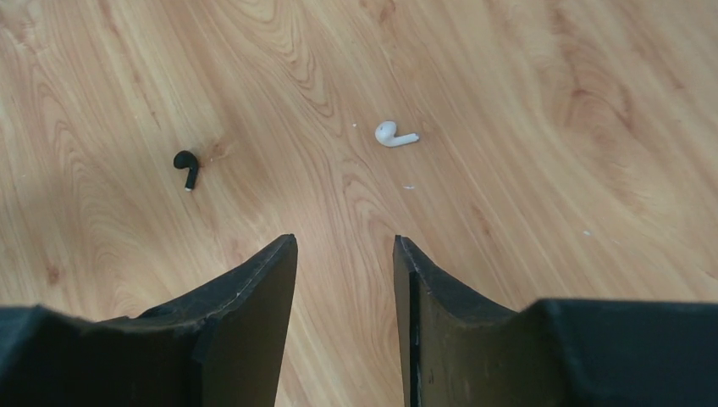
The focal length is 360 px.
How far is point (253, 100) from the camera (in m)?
0.298
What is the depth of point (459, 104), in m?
0.274
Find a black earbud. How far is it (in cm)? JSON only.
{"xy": [185, 160], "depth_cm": 28.8}
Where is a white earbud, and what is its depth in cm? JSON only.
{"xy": [384, 133], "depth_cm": 26.7}
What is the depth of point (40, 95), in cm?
32.8
